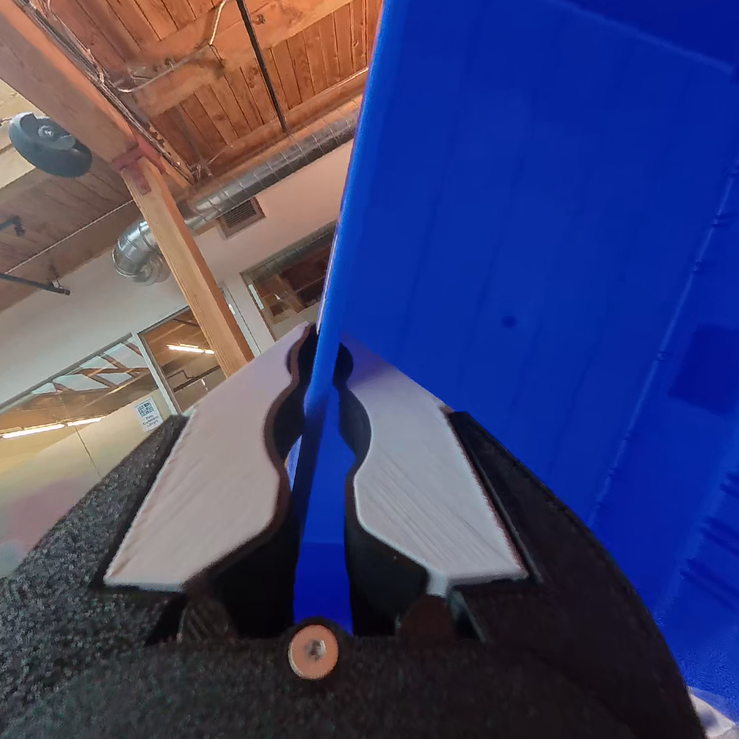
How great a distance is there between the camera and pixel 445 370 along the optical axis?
0.707 feet

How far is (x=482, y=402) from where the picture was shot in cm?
22.6

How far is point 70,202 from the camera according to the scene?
342.1 centimetres

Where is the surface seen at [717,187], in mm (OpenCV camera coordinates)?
(166, -88, 224)

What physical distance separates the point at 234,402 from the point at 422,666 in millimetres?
65

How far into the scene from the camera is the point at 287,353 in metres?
0.114

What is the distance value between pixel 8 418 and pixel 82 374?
894mm

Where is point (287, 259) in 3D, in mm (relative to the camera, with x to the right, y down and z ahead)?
(-783, -1033, 3981)

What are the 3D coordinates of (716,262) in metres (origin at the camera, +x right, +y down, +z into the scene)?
(0.167, -0.052, 0.226)

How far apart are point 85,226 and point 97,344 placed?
1.084 metres

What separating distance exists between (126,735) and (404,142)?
0.203 meters

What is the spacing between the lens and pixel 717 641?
0.205 metres

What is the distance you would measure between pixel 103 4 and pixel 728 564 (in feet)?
10.808

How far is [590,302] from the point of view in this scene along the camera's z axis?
22.6 centimetres

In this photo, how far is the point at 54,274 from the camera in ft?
12.684

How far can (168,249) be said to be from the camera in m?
2.576

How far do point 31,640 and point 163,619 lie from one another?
0.054ft

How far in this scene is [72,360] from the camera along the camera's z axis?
3.868 metres
